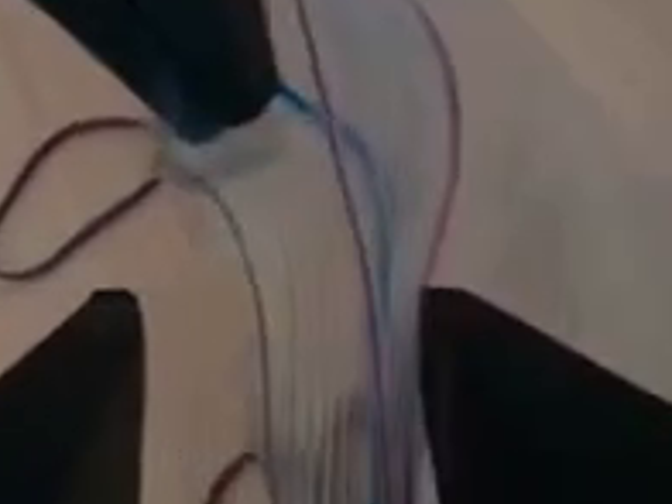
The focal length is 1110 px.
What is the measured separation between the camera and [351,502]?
0.289 meters

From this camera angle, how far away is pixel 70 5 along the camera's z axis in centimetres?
11.1

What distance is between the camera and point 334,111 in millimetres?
320

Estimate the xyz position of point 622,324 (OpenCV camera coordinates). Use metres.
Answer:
(0.066, 0.016, 0.275)

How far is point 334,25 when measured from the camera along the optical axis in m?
0.328

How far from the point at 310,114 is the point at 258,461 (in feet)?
0.323

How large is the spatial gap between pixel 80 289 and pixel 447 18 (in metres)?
0.137

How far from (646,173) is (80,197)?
0.558 feet

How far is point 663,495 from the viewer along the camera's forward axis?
0.071 metres

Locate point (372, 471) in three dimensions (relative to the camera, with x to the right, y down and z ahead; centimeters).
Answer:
(0.8, 5.4, 28.8)

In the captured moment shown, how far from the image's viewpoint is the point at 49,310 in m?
0.341

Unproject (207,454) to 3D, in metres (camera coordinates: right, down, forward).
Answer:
(-0.036, 0.055, 0.308)

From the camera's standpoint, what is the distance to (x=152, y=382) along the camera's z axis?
32.0cm

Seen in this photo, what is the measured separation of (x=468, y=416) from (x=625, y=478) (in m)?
0.025

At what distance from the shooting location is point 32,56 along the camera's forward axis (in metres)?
0.373

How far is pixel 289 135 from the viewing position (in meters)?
0.324
